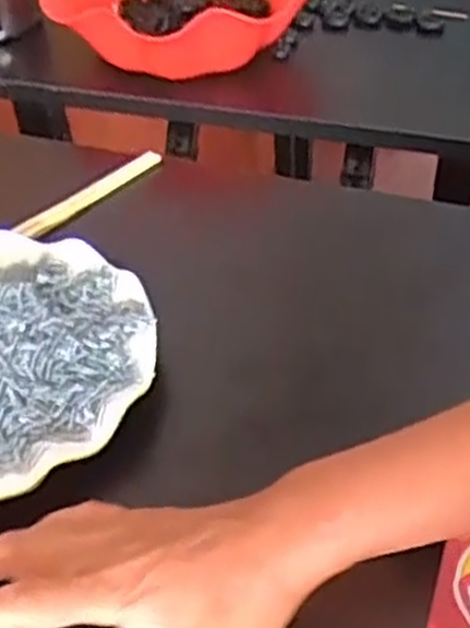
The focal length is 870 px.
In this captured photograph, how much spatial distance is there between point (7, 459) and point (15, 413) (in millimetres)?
26

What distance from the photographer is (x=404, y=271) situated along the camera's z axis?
1.774 ft

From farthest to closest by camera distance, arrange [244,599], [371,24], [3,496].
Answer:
[371,24] > [3,496] > [244,599]

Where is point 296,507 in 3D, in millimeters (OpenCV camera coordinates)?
(25, 80, 349)

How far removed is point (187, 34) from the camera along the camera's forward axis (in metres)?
0.644

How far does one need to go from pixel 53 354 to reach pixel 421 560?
0.217 metres

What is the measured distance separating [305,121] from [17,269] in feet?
0.822

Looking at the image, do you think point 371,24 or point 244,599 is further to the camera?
point 371,24

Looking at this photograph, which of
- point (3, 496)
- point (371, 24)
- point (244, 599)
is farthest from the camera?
point (371, 24)

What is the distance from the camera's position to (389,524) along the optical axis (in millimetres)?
356

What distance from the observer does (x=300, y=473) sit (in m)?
0.374

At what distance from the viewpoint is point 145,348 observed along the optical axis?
1.525 feet

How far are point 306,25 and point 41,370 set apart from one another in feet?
1.390

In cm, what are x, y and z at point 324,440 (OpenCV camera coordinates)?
(4.9, 7.0, 47.1)

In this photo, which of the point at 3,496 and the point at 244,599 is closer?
the point at 244,599

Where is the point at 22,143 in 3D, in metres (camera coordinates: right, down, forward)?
(-0.151, -0.118, 0.649)

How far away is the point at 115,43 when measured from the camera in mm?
684

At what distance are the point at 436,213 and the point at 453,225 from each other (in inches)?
0.57

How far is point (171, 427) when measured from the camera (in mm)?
459

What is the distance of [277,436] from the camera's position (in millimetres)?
466

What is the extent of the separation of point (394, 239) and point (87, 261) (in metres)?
0.189

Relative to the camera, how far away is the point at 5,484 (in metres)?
0.412
